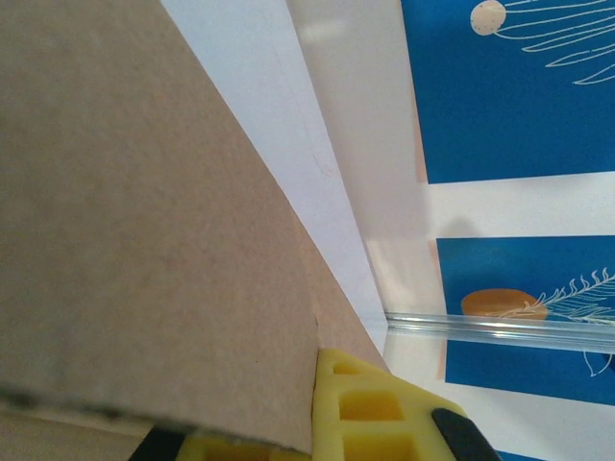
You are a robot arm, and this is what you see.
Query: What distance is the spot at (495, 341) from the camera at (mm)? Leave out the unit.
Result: 794
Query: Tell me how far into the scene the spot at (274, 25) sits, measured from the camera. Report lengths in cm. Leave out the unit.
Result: 41.2
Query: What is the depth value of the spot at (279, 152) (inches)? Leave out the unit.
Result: 16.4
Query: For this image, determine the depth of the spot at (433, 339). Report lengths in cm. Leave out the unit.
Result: 84.5
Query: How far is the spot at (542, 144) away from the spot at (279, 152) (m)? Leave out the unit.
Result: 0.351
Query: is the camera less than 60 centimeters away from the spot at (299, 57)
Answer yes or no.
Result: yes
